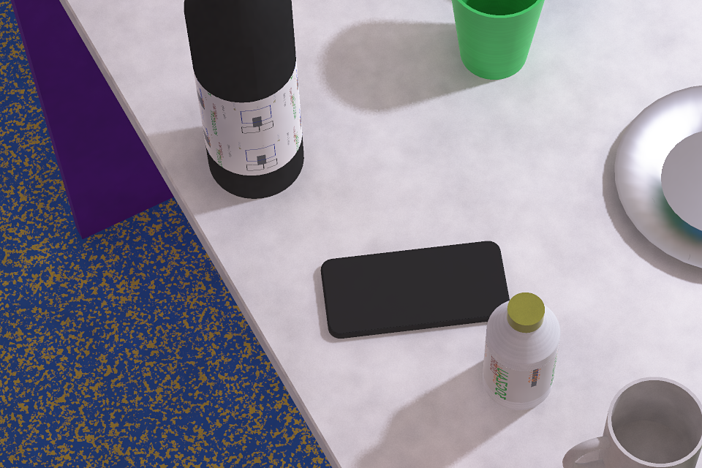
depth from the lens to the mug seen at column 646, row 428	5.3 feet
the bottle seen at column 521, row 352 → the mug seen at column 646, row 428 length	0.5 feet
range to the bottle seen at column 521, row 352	5.1 feet
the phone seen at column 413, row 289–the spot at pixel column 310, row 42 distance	0.9 feet
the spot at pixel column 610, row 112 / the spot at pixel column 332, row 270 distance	1.0 feet
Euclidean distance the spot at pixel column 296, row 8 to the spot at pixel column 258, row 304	1.1 feet
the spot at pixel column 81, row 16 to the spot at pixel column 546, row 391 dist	1.9 feet
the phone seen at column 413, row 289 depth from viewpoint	5.5 feet
